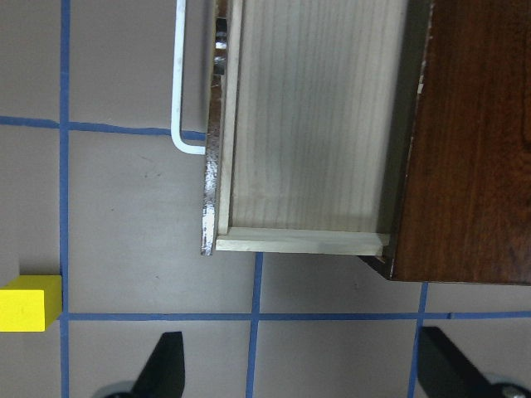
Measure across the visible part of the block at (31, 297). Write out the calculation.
True size ≈ 6.7 cm
Edges: (31, 275), (31, 332)
Size in the image = 332 - 275 = 57 px
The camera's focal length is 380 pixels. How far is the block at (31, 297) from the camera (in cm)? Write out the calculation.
Depth = focal length × true size / size in the image = 380 × 6.7 / 57 = 44.7 cm
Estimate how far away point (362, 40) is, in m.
0.36
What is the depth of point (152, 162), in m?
0.47
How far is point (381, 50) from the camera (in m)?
0.37
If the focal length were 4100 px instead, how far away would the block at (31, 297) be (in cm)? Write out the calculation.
Depth = focal length × true size / size in the image = 4100 × 6.7 / 57 = 481.9 cm
